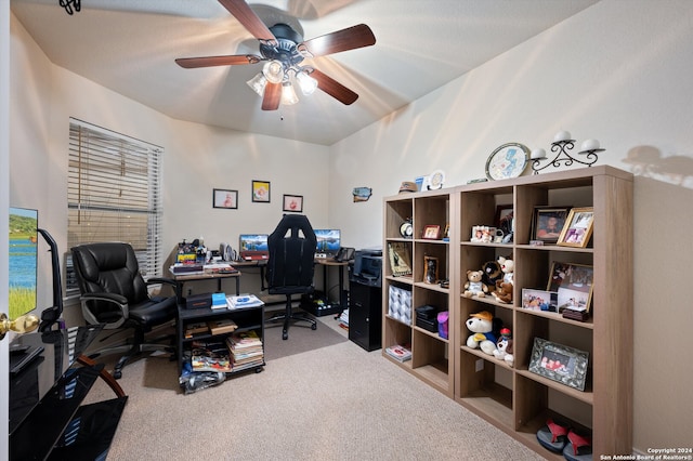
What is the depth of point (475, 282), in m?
1.943
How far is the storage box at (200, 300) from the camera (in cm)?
223.4
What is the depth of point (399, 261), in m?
2.619
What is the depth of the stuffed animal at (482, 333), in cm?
191.4
